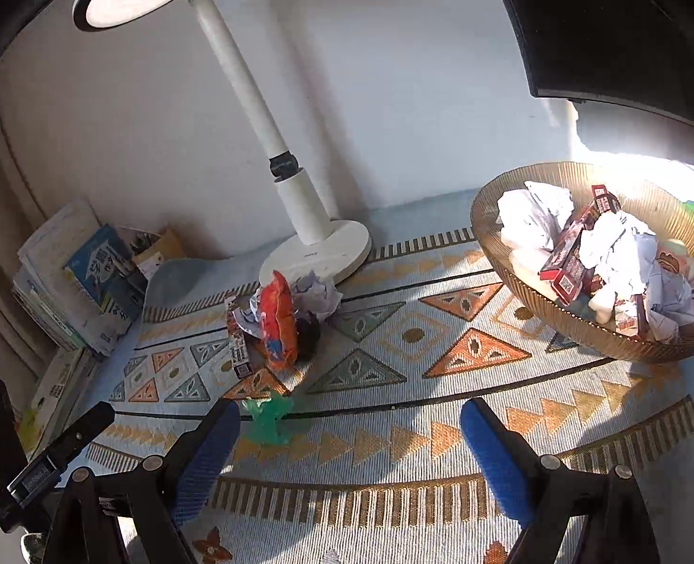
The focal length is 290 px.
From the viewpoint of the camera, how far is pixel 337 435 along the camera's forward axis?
188 millimetres

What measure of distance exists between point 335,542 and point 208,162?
19.61 inches

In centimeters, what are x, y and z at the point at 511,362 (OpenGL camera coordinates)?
(12.1, -5.5, -18.3)

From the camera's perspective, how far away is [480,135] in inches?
13.51

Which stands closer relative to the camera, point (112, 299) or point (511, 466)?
point (511, 466)

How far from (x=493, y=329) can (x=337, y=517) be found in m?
0.18

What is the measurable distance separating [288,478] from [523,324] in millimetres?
217

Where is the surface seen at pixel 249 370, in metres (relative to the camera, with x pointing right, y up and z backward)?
(-0.094, -0.083, -0.261)

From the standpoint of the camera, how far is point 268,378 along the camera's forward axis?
10.02 inches

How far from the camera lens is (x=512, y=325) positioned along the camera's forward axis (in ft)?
0.68

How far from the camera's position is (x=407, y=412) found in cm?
18.5

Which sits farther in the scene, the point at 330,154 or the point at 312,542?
the point at 330,154

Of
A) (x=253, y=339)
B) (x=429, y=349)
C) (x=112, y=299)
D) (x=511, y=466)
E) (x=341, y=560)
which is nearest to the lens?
(x=511, y=466)

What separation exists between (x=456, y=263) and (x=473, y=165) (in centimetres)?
18.5

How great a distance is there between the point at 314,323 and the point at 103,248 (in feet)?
1.76

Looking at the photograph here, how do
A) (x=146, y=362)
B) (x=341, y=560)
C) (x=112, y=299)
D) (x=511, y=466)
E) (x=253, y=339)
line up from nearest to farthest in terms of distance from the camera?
(x=511, y=466), (x=341, y=560), (x=253, y=339), (x=146, y=362), (x=112, y=299)

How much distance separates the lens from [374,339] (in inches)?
9.80

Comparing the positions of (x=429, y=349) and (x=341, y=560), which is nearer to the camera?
(x=341, y=560)

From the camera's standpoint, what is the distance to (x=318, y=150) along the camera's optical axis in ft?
1.27

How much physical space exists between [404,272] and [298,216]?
158mm

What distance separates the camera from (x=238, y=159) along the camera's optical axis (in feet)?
1.31

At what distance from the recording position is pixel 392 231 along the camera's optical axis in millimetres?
380

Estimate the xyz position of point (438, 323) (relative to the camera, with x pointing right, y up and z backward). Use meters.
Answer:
(0.078, -0.034, -0.237)
